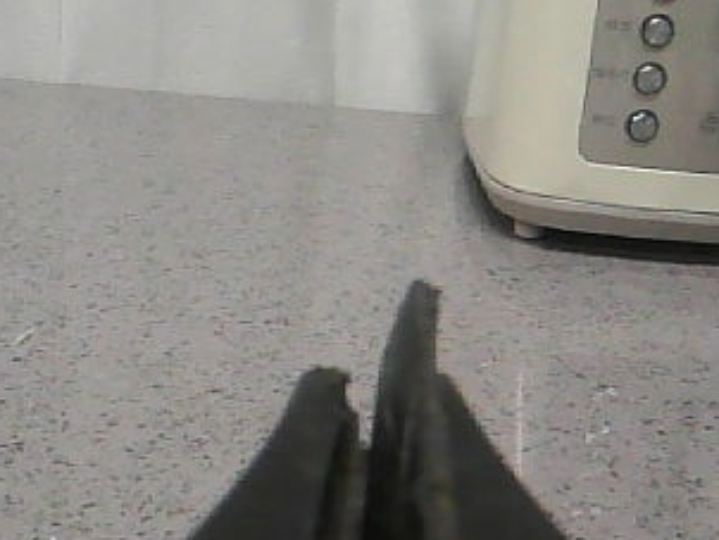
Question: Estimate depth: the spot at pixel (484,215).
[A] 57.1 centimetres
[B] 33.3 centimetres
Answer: [A] 57.1 centimetres

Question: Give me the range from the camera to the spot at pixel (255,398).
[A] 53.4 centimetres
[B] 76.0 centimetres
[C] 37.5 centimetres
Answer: [C] 37.5 centimetres

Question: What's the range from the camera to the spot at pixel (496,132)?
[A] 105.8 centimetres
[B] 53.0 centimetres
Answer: [B] 53.0 centimetres

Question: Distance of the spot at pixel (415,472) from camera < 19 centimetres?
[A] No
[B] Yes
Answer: [B] Yes

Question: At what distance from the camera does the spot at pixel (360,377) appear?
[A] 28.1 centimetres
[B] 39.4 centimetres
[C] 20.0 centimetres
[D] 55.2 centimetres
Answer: [B] 39.4 centimetres

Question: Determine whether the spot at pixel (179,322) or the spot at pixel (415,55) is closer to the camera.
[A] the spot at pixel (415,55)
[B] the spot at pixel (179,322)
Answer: [B] the spot at pixel (179,322)

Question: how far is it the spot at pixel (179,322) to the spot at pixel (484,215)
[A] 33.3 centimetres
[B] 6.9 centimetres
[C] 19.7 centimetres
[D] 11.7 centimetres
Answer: [C] 19.7 centimetres

